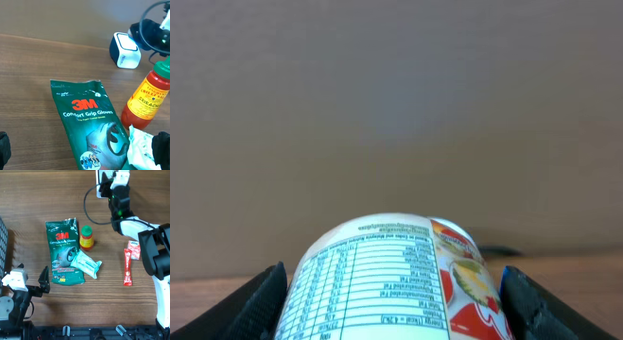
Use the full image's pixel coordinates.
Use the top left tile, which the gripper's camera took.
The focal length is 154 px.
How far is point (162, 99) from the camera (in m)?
0.281
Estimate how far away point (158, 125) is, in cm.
36.5
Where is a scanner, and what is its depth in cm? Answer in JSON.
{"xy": [125, 51], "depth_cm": 52.3}
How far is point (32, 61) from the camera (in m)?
0.461
